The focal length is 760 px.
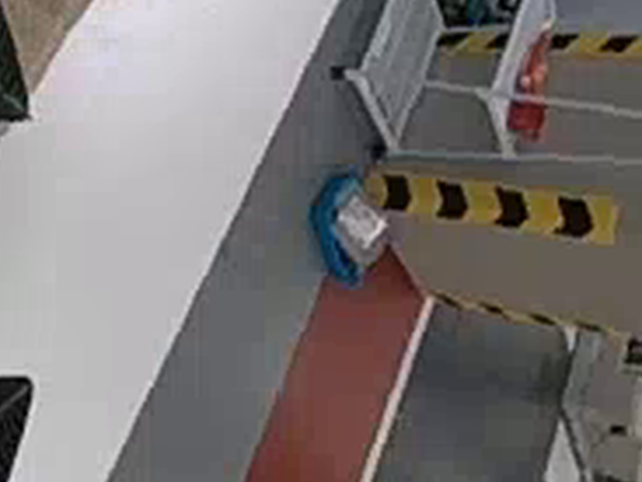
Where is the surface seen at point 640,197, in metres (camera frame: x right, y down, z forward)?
(0.899, -0.123, 2.153)

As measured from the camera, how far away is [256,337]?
2.113 m

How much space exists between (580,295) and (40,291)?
2.411 meters

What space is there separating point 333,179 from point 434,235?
0.472m

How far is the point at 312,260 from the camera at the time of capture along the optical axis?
2.314 metres

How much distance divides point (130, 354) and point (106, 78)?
0.174 m

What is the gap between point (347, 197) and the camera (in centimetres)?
229.3

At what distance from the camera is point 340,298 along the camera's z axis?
8.300ft

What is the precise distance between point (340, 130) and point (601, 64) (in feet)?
2.852

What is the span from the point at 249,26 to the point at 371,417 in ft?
8.270

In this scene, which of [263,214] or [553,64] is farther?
[553,64]

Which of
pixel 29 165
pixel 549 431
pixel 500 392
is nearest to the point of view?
pixel 29 165

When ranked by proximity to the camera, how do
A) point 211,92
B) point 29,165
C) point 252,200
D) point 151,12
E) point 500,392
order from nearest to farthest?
point 29,165
point 151,12
point 211,92
point 252,200
point 500,392

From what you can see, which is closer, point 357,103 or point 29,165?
point 29,165

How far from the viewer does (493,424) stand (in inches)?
179.52

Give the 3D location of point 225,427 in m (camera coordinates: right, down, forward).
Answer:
(-0.261, 0.505, 2.039)

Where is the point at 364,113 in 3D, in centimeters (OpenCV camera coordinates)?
(14.0, -41.5, 248.0)

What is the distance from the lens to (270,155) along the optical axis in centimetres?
203.4

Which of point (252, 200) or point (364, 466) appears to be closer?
point (252, 200)

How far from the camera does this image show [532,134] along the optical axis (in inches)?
85.81

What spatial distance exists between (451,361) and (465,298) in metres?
0.784

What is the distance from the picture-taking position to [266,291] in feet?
6.974

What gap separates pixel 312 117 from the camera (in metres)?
2.187
